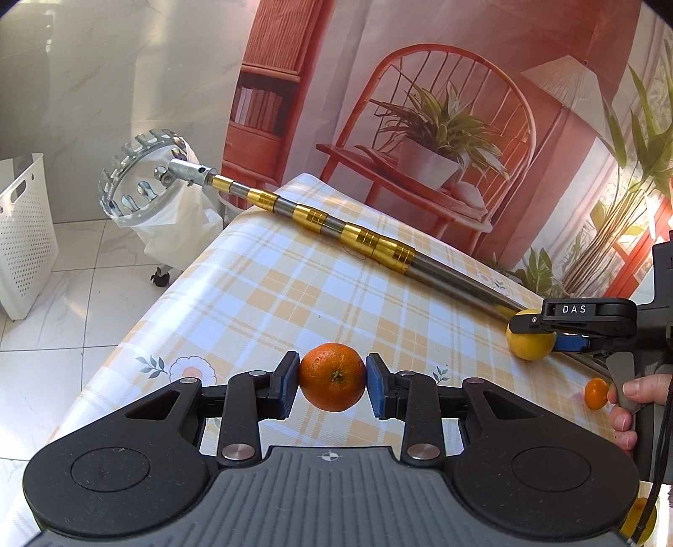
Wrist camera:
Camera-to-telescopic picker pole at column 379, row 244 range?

Roughly 0.327 metres from the viewpoint.

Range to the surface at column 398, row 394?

Around 0.101 metres.

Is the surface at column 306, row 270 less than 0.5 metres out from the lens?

Yes.

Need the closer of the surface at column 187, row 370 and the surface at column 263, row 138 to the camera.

The surface at column 187, row 370 is nearer the lens.

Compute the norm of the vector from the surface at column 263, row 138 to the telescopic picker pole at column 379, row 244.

It's about 0.569 metres.

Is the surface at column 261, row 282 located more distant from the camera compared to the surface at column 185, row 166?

No.

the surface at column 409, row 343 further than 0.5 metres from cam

No.

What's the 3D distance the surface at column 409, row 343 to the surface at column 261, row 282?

It comes to 0.136 metres.

